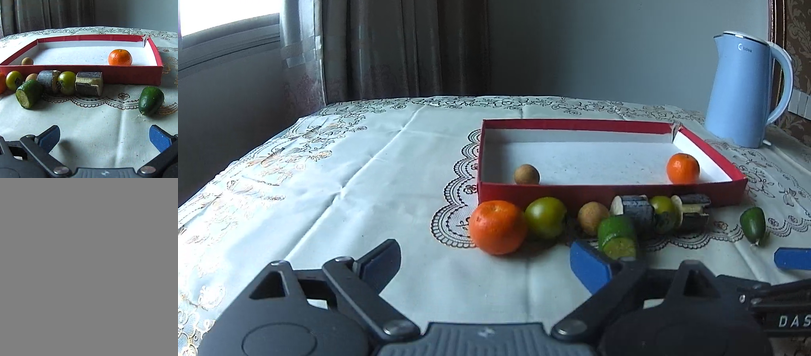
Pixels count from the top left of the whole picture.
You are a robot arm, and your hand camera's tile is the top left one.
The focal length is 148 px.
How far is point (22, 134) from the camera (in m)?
0.16
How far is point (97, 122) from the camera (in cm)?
17.6
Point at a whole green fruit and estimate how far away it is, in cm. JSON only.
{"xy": [151, 100], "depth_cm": 17.2}
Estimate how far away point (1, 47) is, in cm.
47.1
